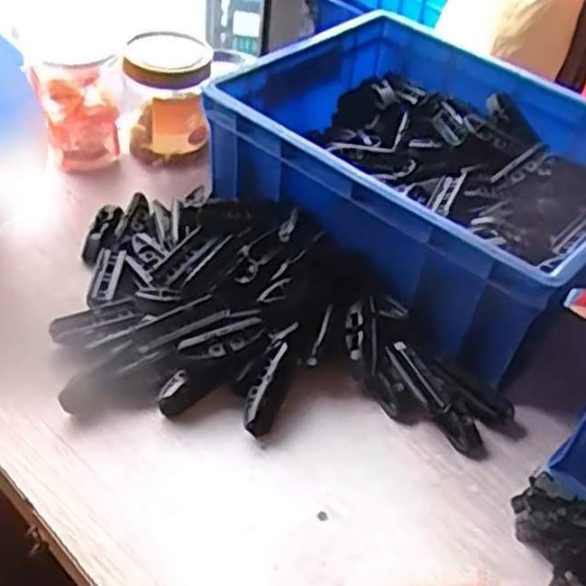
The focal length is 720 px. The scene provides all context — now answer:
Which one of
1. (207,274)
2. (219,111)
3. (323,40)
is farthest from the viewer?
(323,40)

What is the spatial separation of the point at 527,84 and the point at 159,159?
0.362 m

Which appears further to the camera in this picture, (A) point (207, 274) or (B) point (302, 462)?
(A) point (207, 274)

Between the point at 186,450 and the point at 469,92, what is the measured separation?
449mm

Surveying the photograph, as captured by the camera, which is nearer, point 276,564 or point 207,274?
point 276,564

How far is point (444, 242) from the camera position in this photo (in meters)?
0.515

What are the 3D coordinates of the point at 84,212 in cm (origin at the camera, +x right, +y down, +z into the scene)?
(-19.9, -7.7, 69.0)

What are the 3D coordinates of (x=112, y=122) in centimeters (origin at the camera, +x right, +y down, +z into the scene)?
(-17.8, -16.7, 71.8)

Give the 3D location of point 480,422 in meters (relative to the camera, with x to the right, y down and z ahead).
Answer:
(0.140, 0.097, 0.534)

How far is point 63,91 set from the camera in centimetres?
67.5

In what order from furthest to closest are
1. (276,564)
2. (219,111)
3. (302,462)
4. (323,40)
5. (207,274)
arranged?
(323,40) > (219,111) > (207,274) > (302,462) > (276,564)

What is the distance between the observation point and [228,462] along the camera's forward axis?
49.1 centimetres

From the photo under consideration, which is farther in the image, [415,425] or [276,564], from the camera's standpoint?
[415,425]

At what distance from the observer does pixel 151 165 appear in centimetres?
74.0

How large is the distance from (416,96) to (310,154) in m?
0.229

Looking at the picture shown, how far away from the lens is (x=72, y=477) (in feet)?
1.540

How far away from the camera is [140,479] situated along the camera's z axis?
0.477 m

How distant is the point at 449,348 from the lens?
0.562 metres

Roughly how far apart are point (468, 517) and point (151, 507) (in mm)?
214

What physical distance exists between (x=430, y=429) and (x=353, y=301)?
114 mm

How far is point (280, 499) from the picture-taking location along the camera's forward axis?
0.476 meters

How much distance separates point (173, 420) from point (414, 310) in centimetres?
20.5

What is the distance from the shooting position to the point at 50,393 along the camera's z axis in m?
0.512
